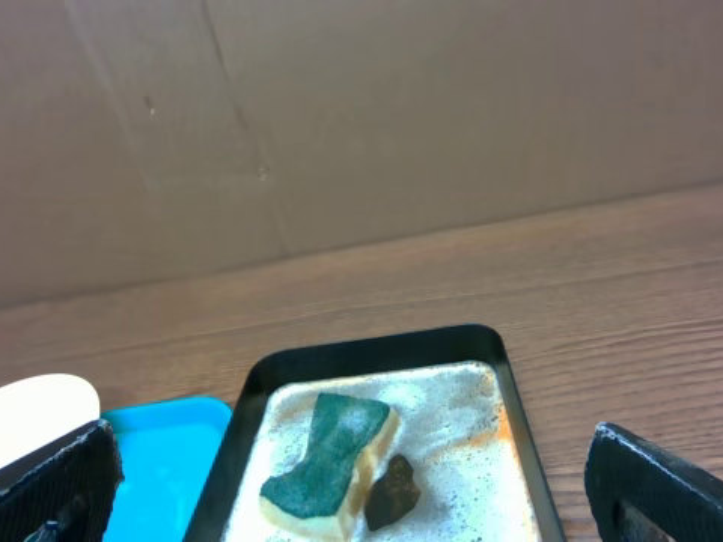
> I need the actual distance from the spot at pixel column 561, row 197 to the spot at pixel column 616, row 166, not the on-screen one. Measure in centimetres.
6.9 cm
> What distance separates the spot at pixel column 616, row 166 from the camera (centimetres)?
57.0 cm
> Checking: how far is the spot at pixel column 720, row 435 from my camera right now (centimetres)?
28.3 cm
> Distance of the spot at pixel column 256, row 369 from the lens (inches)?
14.6 in
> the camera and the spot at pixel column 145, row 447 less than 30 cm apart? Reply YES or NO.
NO
